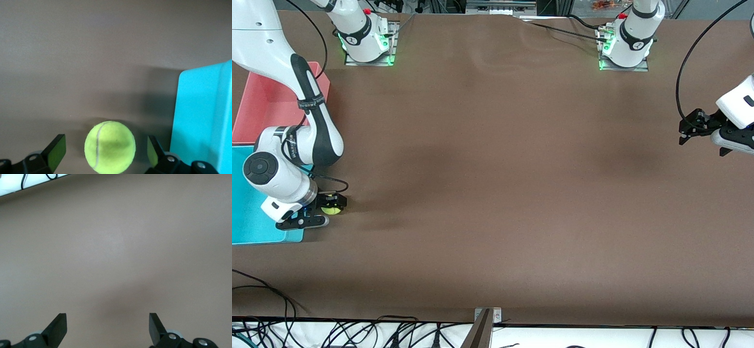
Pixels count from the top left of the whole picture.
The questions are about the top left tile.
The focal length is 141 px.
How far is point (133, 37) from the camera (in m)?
0.208
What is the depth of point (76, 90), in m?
0.206
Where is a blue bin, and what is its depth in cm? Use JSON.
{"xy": [203, 119], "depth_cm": 15.4}
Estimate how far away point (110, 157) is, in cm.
16.4
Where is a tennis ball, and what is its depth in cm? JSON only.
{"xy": [110, 146], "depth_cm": 16.6}
